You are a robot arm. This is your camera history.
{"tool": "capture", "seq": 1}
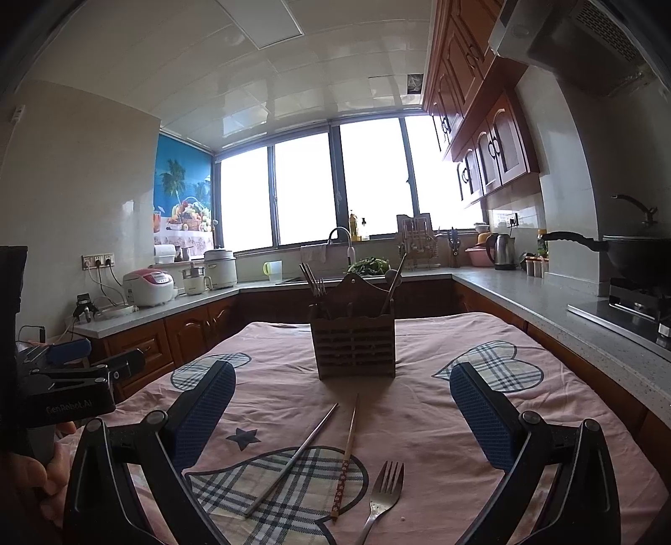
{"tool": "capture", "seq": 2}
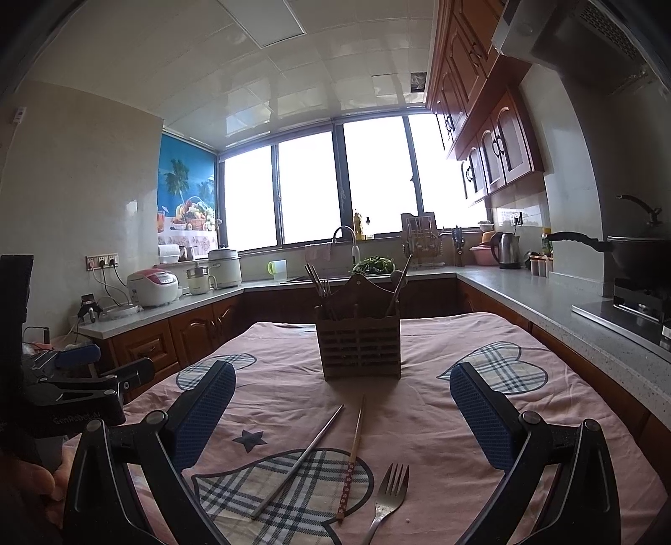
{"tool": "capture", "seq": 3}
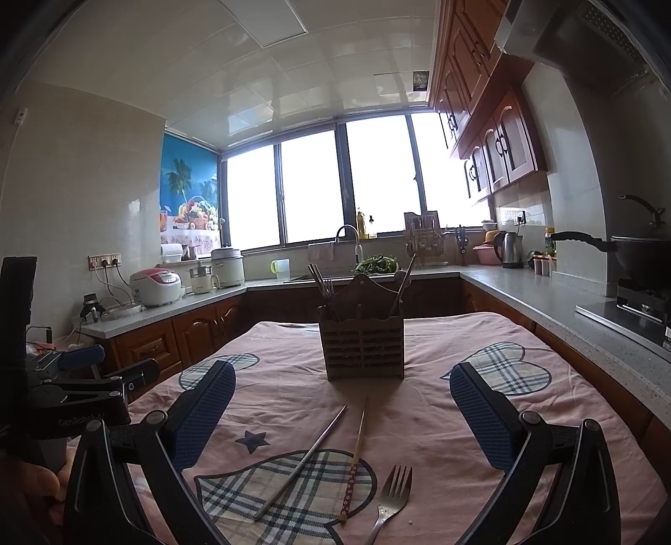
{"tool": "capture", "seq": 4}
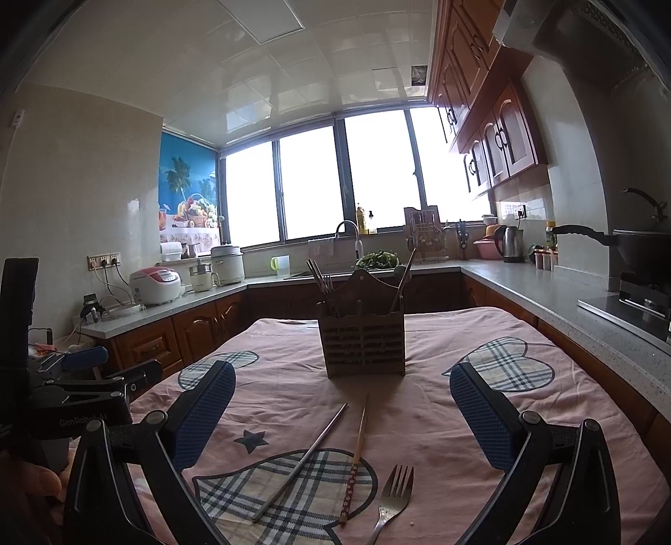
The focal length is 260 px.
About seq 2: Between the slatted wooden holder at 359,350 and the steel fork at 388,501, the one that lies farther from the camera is the slatted wooden holder.
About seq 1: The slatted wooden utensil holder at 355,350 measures 144 millimeters across.
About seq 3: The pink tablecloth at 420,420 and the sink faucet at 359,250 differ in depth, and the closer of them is the pink tablecloth.
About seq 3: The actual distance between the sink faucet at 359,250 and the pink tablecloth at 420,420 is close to 1726 millimeters.
